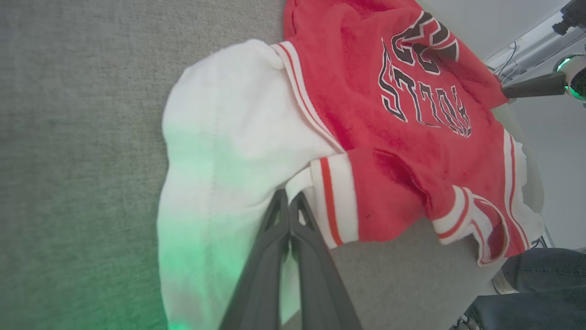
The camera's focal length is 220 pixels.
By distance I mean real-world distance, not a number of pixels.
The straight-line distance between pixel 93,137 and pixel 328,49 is 5 in.
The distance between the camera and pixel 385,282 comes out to 5 in.
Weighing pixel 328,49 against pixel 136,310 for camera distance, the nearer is pixel 136,310.
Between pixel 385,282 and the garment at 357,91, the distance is 5 in.
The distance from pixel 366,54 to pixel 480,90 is 9 in.
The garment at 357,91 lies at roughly 6 in from the camera.
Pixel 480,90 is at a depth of 11 in.
